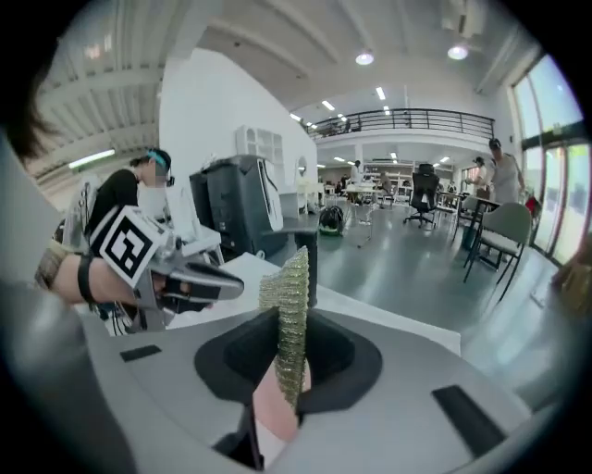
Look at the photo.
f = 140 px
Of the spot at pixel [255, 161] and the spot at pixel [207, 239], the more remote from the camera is the spot at pixel [255, 161].
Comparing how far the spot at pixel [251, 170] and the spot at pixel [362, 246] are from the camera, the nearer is the spot at pixel [251, 170].
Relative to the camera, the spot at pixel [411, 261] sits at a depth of 1.186 metres.
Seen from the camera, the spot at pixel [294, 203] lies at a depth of 2.856 metres.
